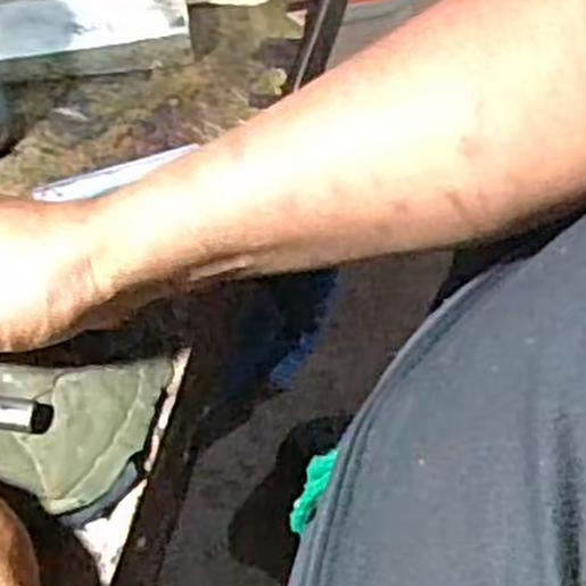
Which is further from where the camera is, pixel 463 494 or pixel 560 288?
pixel 560 288

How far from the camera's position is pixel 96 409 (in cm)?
40.8

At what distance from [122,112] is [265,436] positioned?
1.799ft

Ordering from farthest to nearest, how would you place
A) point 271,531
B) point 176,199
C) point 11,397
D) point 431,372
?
point 271,531
point 11,397
point 176,199
point 431,372

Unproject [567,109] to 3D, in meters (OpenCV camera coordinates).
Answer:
(0.095, -0.063, 0.325)

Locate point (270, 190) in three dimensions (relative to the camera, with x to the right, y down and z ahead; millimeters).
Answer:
(-9, -39, 355)

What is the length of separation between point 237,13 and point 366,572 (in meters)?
0.39

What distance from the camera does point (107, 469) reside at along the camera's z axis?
39.3 cm

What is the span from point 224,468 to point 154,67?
549 mm

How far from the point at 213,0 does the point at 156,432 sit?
0.980 feet

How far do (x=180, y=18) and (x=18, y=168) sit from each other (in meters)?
0.13

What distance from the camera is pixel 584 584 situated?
9.02 inches

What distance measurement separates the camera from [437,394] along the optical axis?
313 millimetres

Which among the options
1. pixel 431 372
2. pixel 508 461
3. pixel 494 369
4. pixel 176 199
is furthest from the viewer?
pixel 176 199

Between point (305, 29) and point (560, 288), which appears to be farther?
point (305, 29)

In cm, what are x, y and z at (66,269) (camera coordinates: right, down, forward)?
(-9.0, -0.9, 36.4)

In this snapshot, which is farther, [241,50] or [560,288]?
[241,50]

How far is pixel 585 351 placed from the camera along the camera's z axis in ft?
0.87

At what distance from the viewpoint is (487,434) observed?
27.6 centimetres

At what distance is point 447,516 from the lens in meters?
0.27

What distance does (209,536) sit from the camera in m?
0.94

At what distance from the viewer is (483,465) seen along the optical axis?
10.63 inches

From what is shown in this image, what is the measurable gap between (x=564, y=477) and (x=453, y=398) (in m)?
0.06
